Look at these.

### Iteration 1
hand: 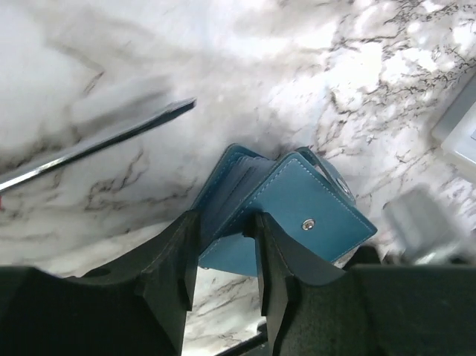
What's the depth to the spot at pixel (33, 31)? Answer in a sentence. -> It's 8.6 cm away.
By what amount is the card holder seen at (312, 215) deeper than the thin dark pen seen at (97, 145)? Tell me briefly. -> Close to 5.4 cm.

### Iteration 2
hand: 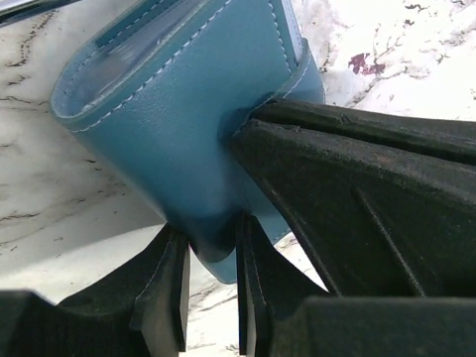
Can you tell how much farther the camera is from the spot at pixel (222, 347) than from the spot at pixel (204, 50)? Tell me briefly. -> About 13.4 cm further away.
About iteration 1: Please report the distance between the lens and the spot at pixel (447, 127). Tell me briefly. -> Close to 23.9 cm.
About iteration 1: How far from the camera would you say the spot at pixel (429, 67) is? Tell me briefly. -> 19.8 cm.
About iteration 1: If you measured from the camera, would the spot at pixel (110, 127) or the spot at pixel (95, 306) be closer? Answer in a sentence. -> The spot at pixel (95, 306) is closest.
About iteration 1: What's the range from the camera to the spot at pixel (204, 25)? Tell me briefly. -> Looks like 10.9 cm.
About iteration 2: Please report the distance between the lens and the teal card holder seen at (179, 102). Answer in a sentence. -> It's about 10.4 cm away.
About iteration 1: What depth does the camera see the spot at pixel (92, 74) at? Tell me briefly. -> Looks like 9.9 cm.
